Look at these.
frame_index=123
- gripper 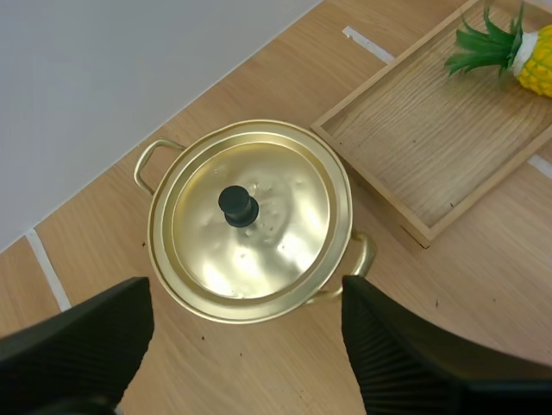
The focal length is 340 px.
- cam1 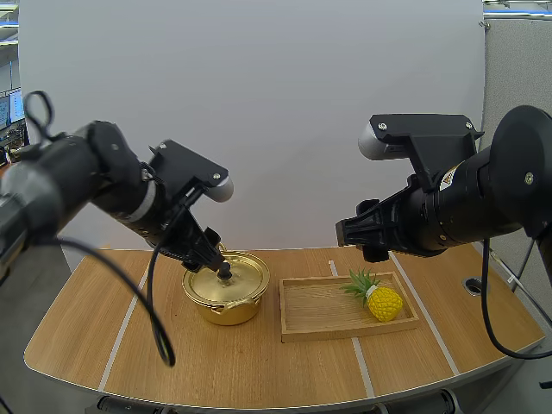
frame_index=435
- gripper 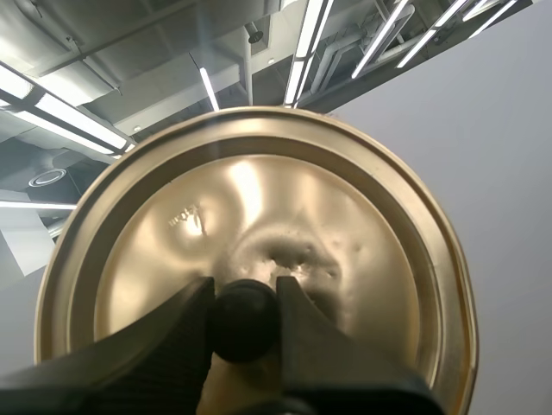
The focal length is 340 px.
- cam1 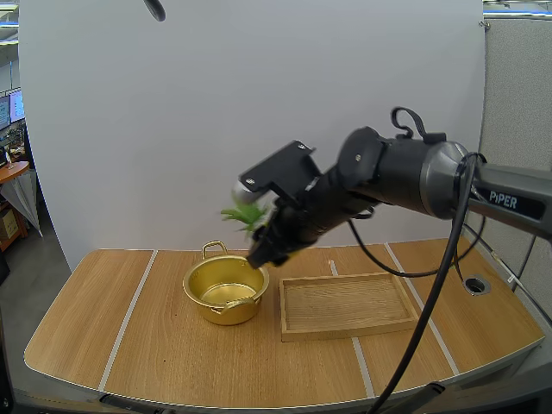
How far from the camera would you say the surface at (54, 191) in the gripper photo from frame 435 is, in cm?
291.7 cm
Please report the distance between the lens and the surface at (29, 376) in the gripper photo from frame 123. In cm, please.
6.5 cm
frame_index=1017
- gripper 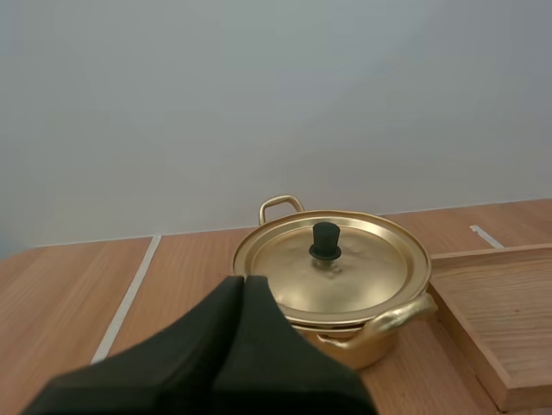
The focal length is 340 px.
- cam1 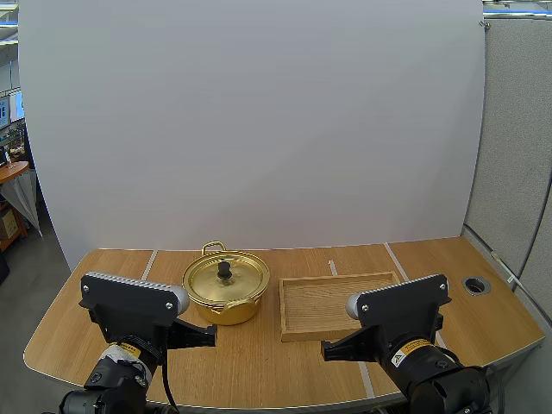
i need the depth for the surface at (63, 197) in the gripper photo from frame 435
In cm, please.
297.9 cm
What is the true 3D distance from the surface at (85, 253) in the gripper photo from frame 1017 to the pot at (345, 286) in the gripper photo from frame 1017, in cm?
38.3 cm
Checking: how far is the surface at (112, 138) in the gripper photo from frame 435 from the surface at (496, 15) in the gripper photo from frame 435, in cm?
393.2 cm
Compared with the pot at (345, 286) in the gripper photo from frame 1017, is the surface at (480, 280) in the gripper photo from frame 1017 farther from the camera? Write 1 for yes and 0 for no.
1
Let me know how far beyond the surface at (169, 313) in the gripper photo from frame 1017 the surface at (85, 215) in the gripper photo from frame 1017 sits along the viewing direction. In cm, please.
12.8 cm
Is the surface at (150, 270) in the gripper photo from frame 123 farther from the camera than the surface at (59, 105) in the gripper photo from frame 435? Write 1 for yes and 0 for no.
0
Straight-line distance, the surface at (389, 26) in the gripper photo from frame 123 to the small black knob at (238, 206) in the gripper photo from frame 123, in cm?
30.5 cm
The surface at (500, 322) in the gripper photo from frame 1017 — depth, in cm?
29.4 cm
